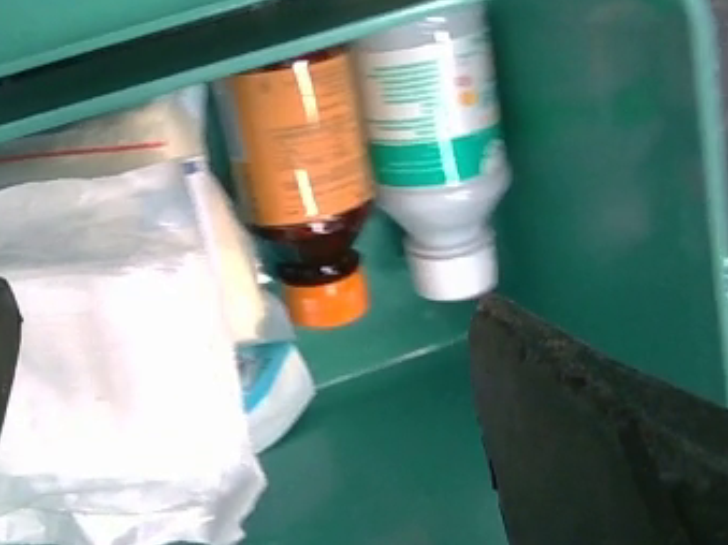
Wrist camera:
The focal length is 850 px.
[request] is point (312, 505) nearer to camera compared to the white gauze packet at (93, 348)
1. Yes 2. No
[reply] 2. No
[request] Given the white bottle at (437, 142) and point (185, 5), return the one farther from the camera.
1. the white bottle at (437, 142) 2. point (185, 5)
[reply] 1. the white bottle at (437, 142)
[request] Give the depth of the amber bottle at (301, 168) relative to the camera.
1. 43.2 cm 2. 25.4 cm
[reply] 2. 25.4 cm
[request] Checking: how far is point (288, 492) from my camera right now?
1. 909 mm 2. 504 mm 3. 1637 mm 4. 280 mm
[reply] 4. 280 mm
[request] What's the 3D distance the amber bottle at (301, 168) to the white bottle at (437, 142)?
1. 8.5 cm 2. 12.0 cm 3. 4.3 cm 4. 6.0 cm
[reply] 3. 4.3 cm
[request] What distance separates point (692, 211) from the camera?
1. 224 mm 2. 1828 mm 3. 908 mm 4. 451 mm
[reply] 1. 224 mm
